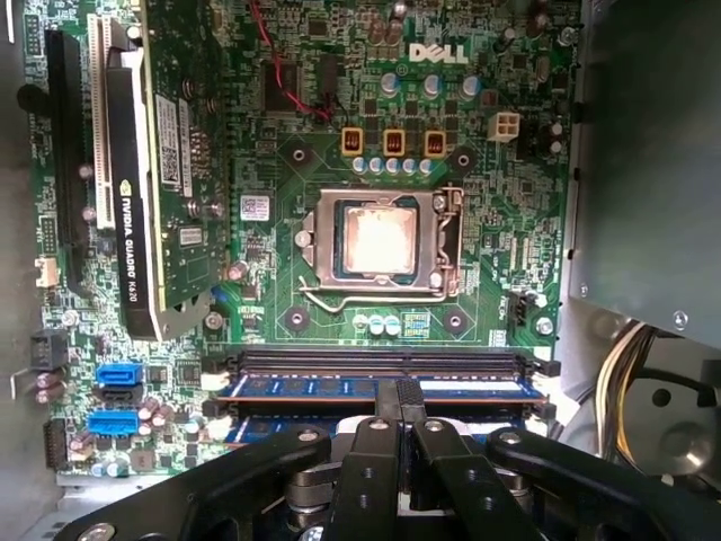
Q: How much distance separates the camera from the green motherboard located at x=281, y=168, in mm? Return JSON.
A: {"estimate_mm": 202}
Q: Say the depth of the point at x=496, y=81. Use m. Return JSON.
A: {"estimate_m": 0.20}
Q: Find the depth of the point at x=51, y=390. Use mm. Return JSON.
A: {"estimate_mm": 203}
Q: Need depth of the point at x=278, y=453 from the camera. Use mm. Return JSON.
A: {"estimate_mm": 104}
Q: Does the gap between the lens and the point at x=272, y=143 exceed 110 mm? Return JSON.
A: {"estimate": true}
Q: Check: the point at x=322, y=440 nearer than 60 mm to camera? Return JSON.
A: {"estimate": false}
